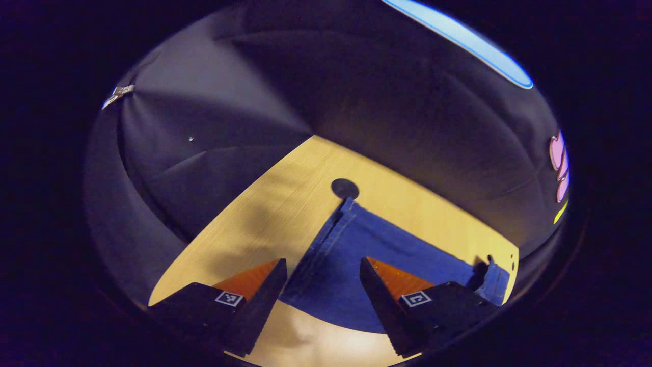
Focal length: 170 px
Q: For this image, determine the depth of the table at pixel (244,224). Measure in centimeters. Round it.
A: 22cm
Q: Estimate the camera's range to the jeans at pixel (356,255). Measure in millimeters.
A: 218mm
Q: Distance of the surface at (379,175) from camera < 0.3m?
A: no
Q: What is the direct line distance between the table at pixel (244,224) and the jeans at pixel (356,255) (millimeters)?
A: 174mm
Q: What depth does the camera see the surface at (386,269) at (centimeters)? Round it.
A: 11cm
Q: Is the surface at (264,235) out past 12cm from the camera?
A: yes
